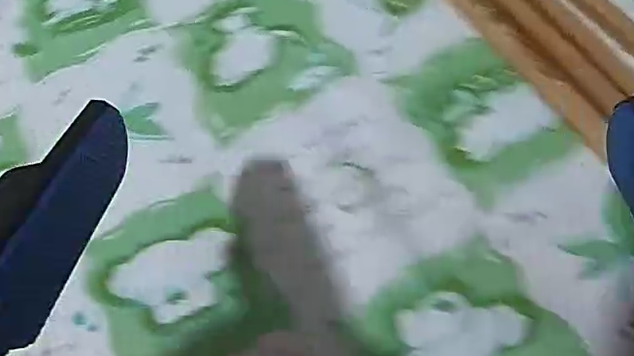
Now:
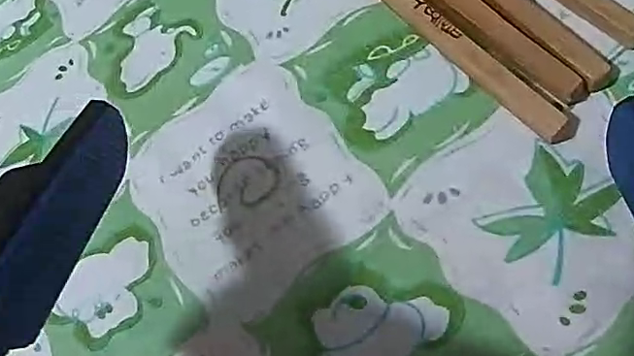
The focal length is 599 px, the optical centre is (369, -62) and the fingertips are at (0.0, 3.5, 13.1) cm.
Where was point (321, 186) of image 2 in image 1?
[416, 198]
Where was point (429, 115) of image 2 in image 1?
[521, 145]
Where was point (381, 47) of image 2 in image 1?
[479, 77]
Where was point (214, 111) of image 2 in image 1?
[310, 117]
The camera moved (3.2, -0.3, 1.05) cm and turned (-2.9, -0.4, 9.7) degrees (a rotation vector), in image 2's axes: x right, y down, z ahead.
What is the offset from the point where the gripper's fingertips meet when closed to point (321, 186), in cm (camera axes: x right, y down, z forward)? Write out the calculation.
In image 1: (416, 198)
Lens distortion: too large to triangulate
Depth by eye ≈ 12.2 cm
Right of the camera ≈ -1.0 cm
Down from the camera ≈ 5.4 cm
From the fingertips = (right, down, depth) - fingertips = (-1.0, 5.4, 12.2) - (0.0, 3.5, 13.1) = (-1.0, 1.9, -0.9) cm
Between the fingers? maybe
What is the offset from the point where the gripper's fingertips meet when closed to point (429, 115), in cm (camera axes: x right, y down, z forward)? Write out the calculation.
In image 1: (521, 145)
Lens distortion: too large to triangulate
Depth by eye ≈ 12.8 cm
Right of the camera = (x - centre x) × depth / focal length = (429 - 369) × 12.8 / 599 = 1.3 cm
Down from the camera = (y - centre y) × depth / focal length = (115 - (-62)) × 12.8 / 599 = 3.8 cm
From the fingertips = (right, down, depth) - fingertips = (1.3, 3.8, 12.8) - (0.0, 3.5, 13.1) = (1.3, 0.3, -0.3) cm
Between the fingers? yes
